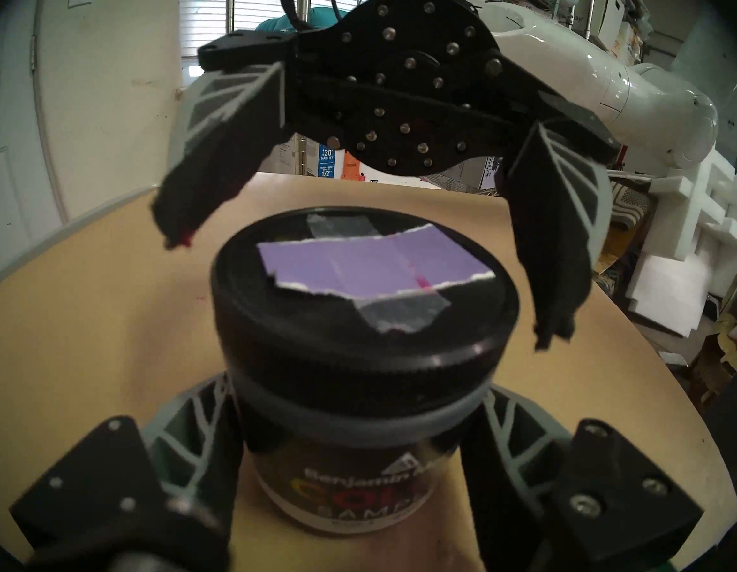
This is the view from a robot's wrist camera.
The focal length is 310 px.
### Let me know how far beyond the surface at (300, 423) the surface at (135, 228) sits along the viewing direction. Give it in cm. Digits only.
18.4

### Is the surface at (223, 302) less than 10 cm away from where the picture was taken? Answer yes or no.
Yes

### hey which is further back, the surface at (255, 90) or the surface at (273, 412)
surface at (255, 90)

